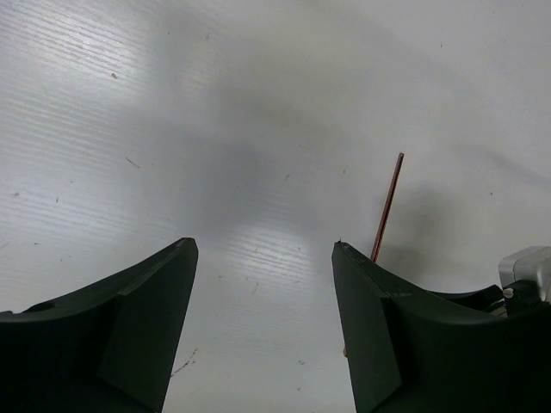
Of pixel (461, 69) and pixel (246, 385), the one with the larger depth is pixel (246, 385).
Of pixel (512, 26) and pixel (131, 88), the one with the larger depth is pixel (512, 26).
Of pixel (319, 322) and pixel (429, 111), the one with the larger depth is pixel (319, 322).
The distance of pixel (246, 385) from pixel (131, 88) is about 11.8 inches.
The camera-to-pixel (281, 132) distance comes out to 10.1 inches.
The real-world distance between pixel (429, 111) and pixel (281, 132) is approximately 5.3 inches.
